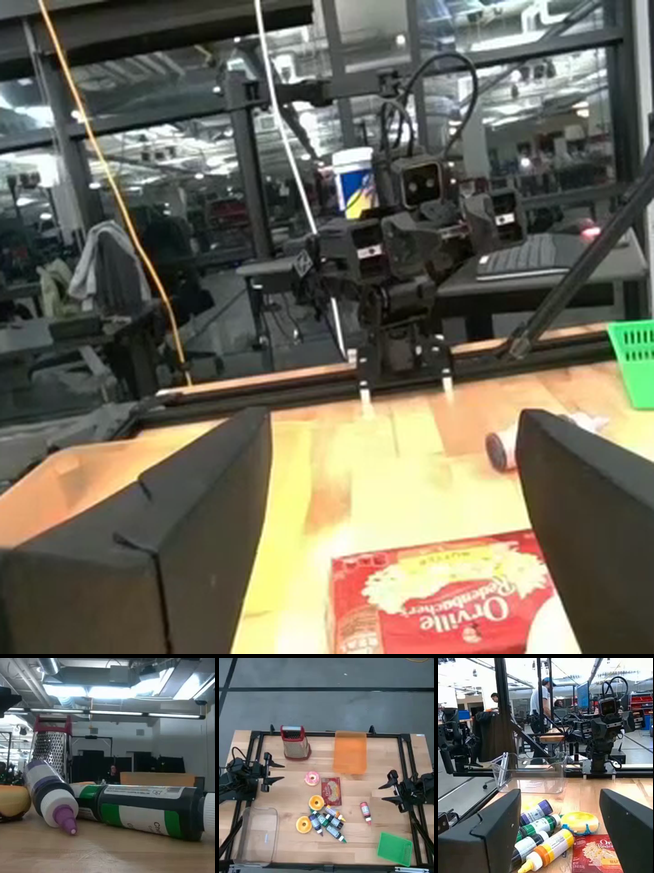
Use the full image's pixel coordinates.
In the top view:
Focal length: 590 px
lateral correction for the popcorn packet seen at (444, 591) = right
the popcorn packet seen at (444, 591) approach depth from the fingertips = 8.1 in
